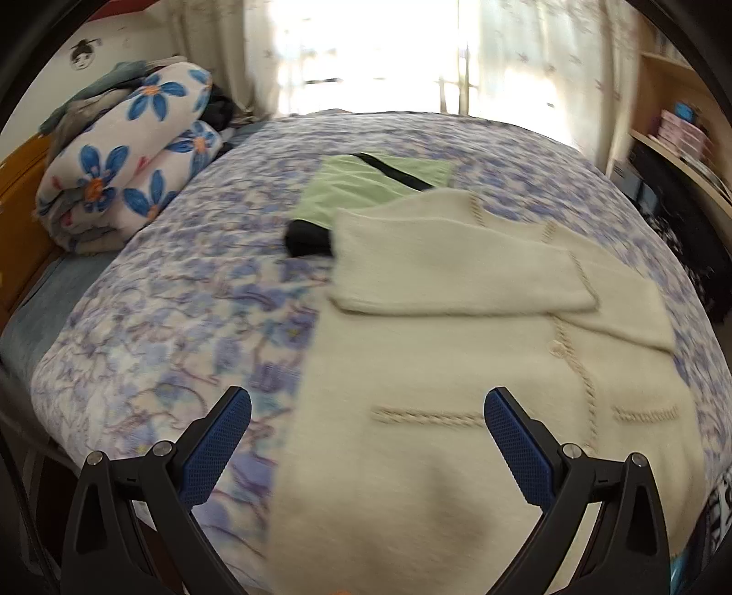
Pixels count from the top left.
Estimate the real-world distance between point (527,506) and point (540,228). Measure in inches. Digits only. 18.9
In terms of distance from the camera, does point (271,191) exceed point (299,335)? yes
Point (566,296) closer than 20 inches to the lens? yes
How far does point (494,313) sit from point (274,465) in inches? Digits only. 11.2
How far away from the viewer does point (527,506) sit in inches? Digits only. 6.0
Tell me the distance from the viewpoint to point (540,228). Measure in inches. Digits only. 17.7
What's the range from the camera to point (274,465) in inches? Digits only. 8.1
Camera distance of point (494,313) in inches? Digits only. 12.3
